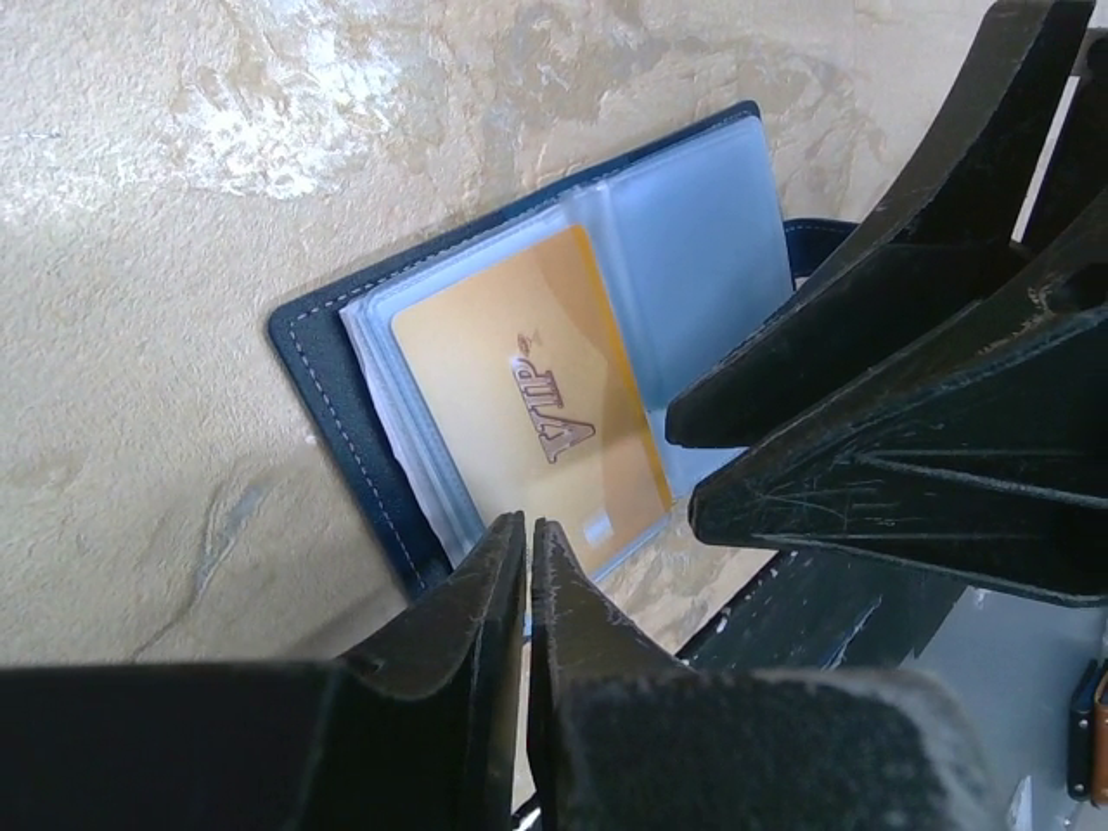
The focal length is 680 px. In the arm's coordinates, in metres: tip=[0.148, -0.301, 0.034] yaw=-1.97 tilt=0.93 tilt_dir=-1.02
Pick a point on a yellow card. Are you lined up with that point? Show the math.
Yellow card: pixel (516, 359)
Going straight down, the gripper lands at: (496, 520)
Error right in the image ≈ 0.004 m
Error up in the image ≈ 0.037 m
Image right, in the arm's axes = (cos(yaw), sin(yaw)) = (cos(-1.97), sin(-1.97)) = (-0.389, -0.921)
Image up, in the arm's axes = (-sin(yaw), cos(yaw)) = (0.921, -0.389)
Move = error right × image right + error up × image up = 0.004 × (-0.389, -0.921) + 0.037 × (0.921, -0.389) = (0.033, -0.018) m
Target = tip + move = (0.148, -0.301) + (0.033, -0.018) = (0.181, -0.319) m
Length of the move = √(0.033² + (-0.018)²) = 0.038 m
Lined up (within 0.02 m)? 0.038 ≥ 0.02, so no
